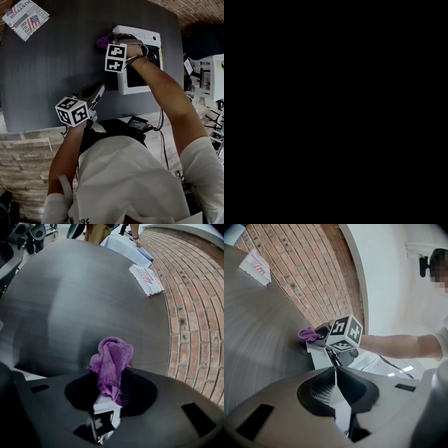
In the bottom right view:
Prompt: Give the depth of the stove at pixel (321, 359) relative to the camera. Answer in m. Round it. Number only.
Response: 0.24

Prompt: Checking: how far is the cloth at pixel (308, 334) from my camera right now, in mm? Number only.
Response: 241

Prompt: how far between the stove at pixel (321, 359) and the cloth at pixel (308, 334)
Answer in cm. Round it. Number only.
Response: 11

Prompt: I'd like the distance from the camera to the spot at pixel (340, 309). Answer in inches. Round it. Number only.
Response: 29

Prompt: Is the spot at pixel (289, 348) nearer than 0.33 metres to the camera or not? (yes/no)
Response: yes

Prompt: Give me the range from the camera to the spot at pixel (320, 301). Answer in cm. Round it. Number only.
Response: 58

